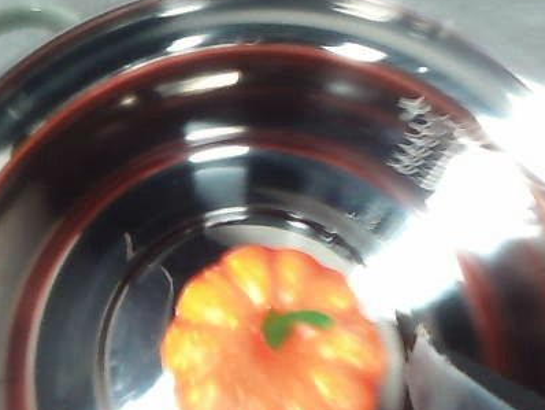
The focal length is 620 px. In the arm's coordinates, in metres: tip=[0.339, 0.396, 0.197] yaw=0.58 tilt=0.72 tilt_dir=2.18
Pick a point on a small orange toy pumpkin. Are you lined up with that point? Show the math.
Small orange toy pumpkin: at (278, 359)
Spot straight below the gripper: (197, 384)
Gap right in the picture ≈ 0.027 m
Gap up in the picture ≈ 0.008 m
Picture right, in the arm's axes = (cos(yaw), sin(yaw)) = (cos(0.58), sin(0.58)) = (0.836, 0.548)
Picture up, in the arm's axes = (-sin(yaw), cos(yaw)) = (-0.548, 0.836)
Move = gap right × picture right + gap up × picture up = 0.027 × (0.836, 0.548) + 0.008 × (-0.548, 0.836) = (0.018, 0.021) m
New position = tip + move = (0.339, 0.396) + (0.018, 0.021) = (0.357, 0.417) m
Length of the move = √(0.018² + 0.021²) = 0.028 m
Lined up (within 0.02 m)? 0.028 ≥ 0.02, so no
